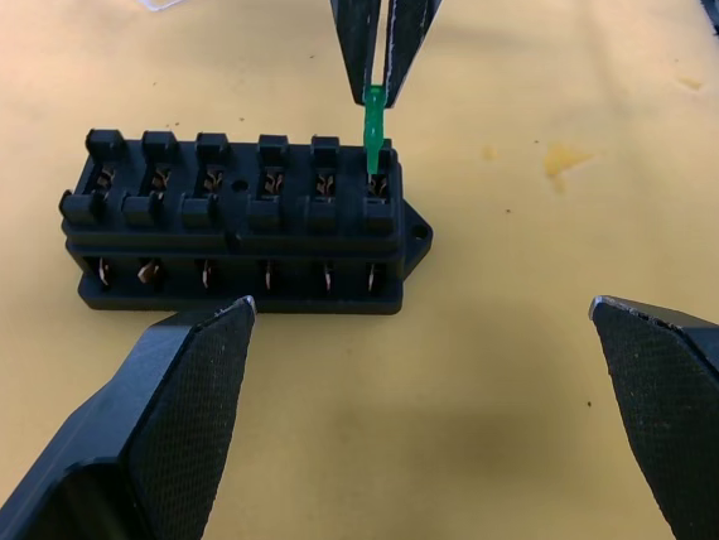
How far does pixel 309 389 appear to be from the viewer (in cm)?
13.5

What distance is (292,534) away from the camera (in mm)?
116

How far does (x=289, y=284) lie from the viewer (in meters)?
0.142

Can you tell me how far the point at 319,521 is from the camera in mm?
118

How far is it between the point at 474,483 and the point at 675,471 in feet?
0.186

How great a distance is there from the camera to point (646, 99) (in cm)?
20.0

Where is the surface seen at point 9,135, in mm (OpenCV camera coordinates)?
(-127, -49, 183)

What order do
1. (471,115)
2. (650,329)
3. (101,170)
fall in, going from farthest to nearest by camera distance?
(471,115) → (101,170) → (650,329)

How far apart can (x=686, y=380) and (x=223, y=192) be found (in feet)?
0.375

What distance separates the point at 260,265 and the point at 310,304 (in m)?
0.018

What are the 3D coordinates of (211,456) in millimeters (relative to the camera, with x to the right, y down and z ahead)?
(-23, 29, 78)

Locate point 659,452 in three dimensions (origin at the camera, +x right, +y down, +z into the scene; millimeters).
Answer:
(48, 29, 77)

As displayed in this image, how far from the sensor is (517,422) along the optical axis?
12.7cm

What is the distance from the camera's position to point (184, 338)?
7.4cm

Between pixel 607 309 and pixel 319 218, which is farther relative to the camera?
pixel 319 218

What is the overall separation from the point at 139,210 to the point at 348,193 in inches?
2.10

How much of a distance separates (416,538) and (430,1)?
122mm

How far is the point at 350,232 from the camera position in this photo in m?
0.129

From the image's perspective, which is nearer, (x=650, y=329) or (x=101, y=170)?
(x=650, y=329)

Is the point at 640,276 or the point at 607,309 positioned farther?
the point at 640,276

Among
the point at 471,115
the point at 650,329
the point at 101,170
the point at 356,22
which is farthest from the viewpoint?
the point at 471,115

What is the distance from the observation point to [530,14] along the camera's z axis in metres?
0.231

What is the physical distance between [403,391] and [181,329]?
7.5 cm
